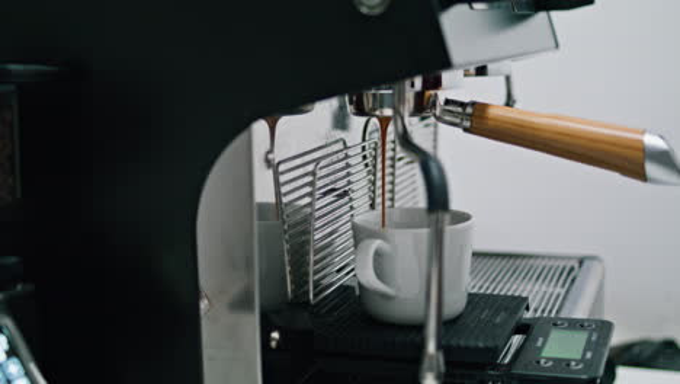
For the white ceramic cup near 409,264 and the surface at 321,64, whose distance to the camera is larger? white ceramic cup near 409,264
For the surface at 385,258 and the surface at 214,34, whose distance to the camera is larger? surface at 385,258
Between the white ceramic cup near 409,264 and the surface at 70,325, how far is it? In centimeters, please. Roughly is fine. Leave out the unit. 24
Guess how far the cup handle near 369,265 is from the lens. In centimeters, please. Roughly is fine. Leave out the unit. 93
